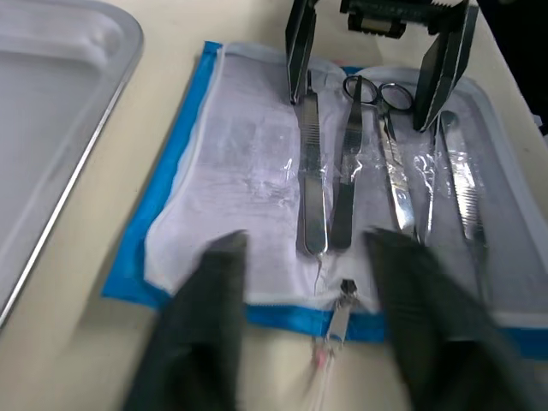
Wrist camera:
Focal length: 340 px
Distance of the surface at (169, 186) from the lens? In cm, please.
15 centimeters.
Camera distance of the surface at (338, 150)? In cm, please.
17 centimeters.
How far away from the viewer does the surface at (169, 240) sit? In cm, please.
14 centimeters.
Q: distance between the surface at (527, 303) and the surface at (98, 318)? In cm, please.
17 centimeters.
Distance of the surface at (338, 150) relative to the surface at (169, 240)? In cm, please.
9 centimeters.
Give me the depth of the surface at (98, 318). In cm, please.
12 centimeters.
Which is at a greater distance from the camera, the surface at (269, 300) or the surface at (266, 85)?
The surface at (266, 85).
